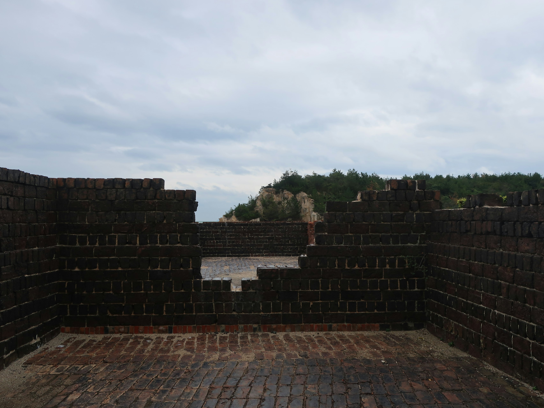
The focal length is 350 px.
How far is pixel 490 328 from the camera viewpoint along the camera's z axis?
4813 mm

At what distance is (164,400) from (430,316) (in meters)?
4.74

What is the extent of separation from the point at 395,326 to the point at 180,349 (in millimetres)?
3824

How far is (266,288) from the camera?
21.1ft

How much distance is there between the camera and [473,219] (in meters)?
5.28

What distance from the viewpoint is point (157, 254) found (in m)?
6.30

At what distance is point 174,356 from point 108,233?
2.48m

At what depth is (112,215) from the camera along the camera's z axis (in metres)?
6.28

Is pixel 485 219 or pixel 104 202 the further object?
pixel 104 202

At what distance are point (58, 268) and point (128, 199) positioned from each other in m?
1.69

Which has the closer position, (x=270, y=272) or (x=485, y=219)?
(x=485, y=219)

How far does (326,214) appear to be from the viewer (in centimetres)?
656

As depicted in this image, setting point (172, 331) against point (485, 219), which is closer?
point (485, 219)

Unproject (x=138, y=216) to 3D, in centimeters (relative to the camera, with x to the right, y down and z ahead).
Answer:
(-236, 22, 629)

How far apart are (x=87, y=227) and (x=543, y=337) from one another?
6828 mm

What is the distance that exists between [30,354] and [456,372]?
608 cm

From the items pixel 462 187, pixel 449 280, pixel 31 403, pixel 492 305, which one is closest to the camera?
pixel 31 403

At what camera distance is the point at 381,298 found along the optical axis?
255 inches

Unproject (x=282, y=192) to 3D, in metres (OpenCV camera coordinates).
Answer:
(1.05, -1.11, 34.12)

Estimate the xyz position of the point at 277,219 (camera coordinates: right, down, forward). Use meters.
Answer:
(0.51, 1.42, 32.03)

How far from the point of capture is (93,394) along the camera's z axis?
13.6 ft

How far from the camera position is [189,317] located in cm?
631

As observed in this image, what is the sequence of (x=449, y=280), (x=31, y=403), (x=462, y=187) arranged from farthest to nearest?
1. (x=462, y=187)
2. (x=449, y=280)
3. (x=31, y=403)
